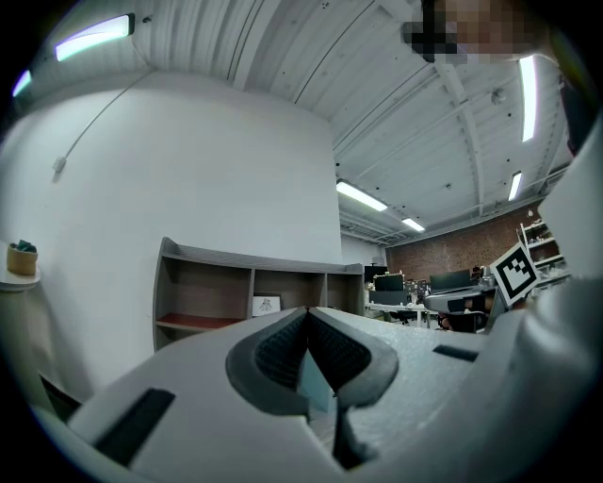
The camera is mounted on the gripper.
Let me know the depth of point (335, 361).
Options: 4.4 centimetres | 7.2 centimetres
7.2 centimetres

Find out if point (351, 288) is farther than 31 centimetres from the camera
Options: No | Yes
Yes

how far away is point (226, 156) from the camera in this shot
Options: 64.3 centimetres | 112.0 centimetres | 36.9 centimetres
64.3 centimetres

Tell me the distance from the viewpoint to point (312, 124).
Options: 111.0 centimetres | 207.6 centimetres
111.0 centimetres

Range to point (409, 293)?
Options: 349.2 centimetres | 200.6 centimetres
200.6 centimetres

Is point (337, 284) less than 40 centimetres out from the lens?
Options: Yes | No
No

